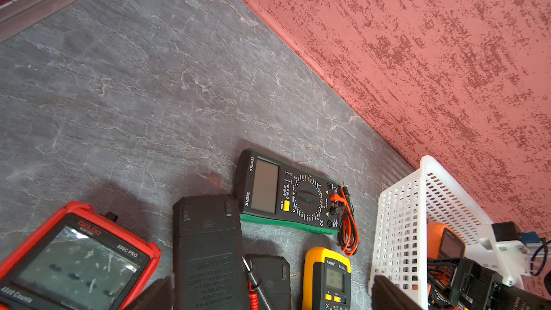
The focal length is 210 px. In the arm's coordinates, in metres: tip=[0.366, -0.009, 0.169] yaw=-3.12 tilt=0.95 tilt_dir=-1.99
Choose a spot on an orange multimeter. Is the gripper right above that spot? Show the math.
Orange multimeter: pixel (447, 242)
Where the gripper would land: (207, 270)
Gap right in the picture ≈ 0.412 m
Gap up in the picture ≈ 0.029 m
Picture right, in the arm's axes = (cos(yaw), sin(yaw)) = (cos(-3.12), sin(-3.12)) = (-1.000, -0.022)
Picture up, in the arm's axes = (-sin(yaw), cos(yaw)) = (0.022, -1.000)
Move = gap right × picture right + gap up × picture up = 0.412 × (-1.000, -0.022) + 0.029 × (0.022, -1.000) = (-0.411, -0.038) m
Target = tip + move = (0.366, -0.009) + (-0.411, -0.038) = (-0.045, -0.047) m
Distance to move = √((-0.411)² + (-0.038)²) = 0.413 m
Lined up (within 0.02 m)? 0.413 ≥ 0.02, so no
